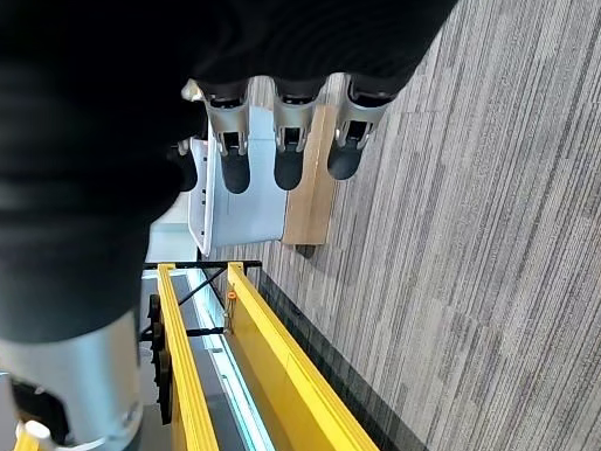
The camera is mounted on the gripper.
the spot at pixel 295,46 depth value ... 71 millimeters
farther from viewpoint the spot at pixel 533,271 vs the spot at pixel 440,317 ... the spot at pixel 440,317
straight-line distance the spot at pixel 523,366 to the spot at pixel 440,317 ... 176 millimeters
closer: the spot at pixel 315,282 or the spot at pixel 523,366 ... the spot at pixel 523,366
